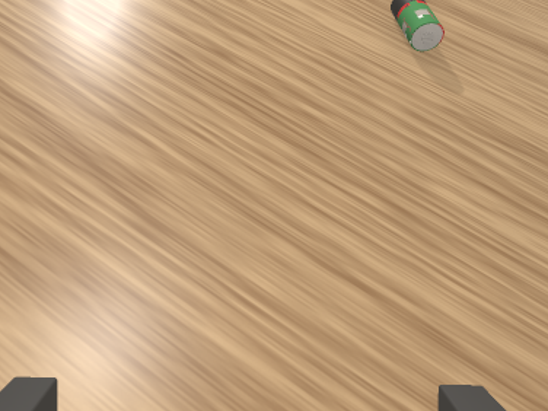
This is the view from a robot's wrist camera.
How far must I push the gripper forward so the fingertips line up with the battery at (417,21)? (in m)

0.286m

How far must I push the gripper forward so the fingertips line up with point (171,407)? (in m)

0.063m

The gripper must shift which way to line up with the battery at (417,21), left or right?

right

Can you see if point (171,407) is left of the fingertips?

yes

